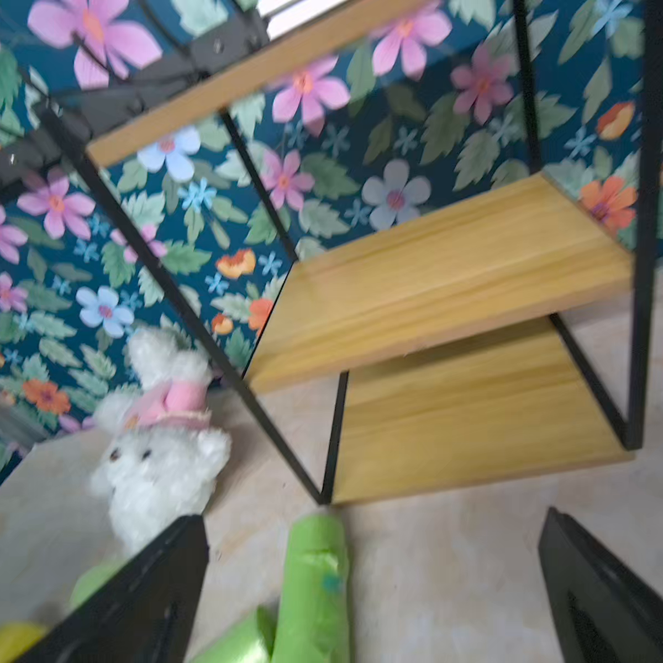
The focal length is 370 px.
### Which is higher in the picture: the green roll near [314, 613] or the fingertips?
the fingertips

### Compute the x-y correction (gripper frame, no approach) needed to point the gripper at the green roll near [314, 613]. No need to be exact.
4 centimeters to the left / 20 centimeters down

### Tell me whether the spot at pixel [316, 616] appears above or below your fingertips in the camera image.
below

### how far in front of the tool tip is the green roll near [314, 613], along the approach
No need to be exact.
about 9 centimeters

